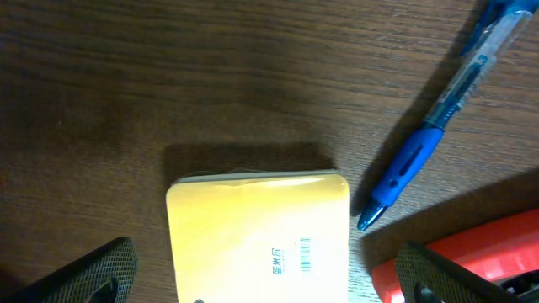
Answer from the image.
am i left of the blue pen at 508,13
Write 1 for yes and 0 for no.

1

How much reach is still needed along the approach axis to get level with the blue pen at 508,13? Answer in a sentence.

I'd say 5.4cm.

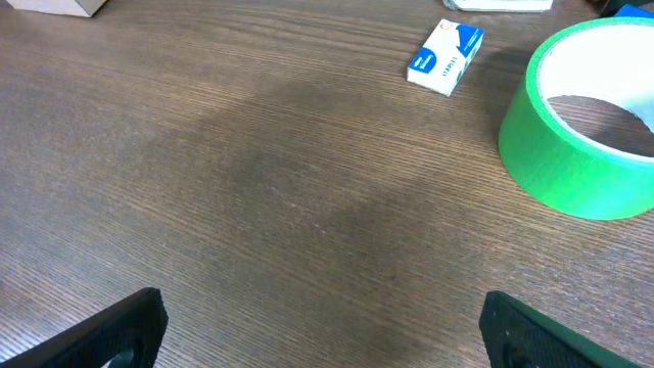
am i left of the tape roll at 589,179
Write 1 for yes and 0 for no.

1

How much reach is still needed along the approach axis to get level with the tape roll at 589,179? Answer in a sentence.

I'd say 6.5cm.

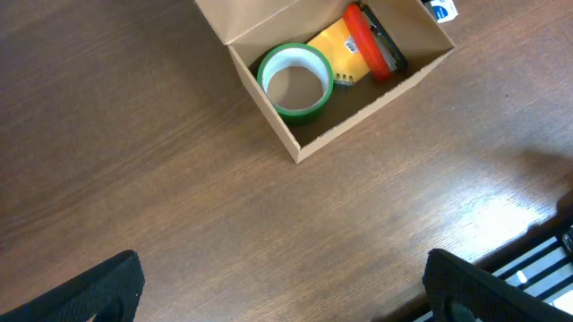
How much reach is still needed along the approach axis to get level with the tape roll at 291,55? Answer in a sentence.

I'd say 30.8cm.

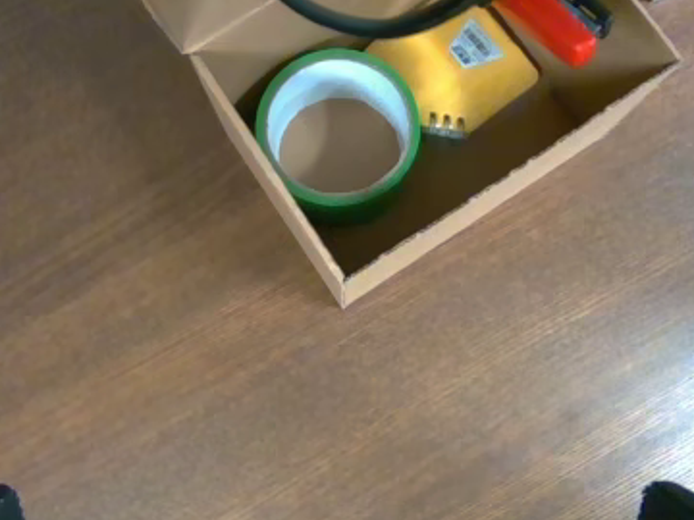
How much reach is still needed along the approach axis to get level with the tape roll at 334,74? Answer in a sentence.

I'd say 31.1cm.

